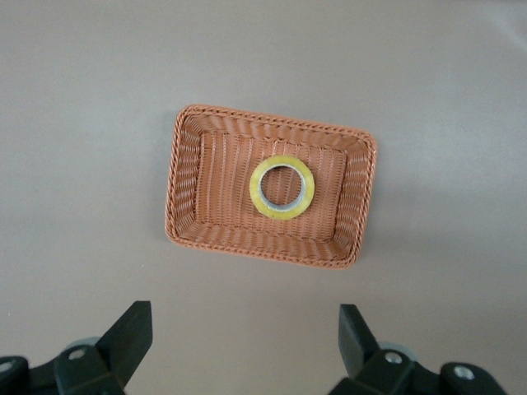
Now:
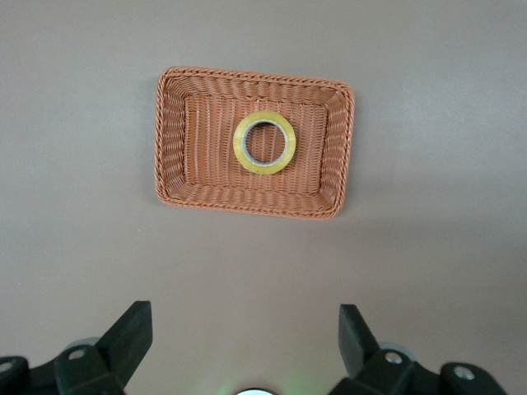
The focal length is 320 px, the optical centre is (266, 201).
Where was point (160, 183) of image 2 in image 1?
[170, 221]
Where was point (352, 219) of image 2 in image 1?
[365, 267]
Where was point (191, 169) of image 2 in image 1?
[202, 206]
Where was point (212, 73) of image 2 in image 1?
[232, 114]
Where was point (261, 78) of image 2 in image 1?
[283, 122]
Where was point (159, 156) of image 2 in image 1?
[171, 194]
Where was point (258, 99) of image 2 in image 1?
[277, 140]
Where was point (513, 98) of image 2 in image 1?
out of view
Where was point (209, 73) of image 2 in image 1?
[230, 114]
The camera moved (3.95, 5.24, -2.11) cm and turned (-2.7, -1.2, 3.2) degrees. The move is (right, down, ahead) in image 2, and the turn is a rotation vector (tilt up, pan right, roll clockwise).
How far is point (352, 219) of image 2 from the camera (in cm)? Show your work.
Same point in image 1: (365, 267)
Lens distortion: small
Corrected for the turn = (365, 267) rotated by (2.7, 1.2, -3.2) degrees = (375, 246)
Parallax in y = 246 − 219 = 27 px
Pixels from centre = 246 − 201 = 45 px
Depth = (focal length × move down − pixels from centre × move ahead) / parallax = (320 × 5.24 − 45 × (-2.11)) / 27 = (1676.8 − (-94.95)) / 27 = 1771.75 / 27 = 65.6 cm
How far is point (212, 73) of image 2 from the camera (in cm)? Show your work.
Same point in image 1: (232, 114)
Lens distortion: small
Corrected for the turn = (232, 114) rotated by (2.7, 1.2, -3.2) degrees = (233, 100)
Parallax in y = 100 − 73 = 27 px
Pixels from centre = 100 − 201 = -101 px
Depth = (focal length × move down − pixels from centre × move ahead) / parallax = (320 × 5.24 − (-101) × (-2.11)) / 27 = (1676.8 − 213.11) / 27 = 1463.69 / 27 = 54.2 cm
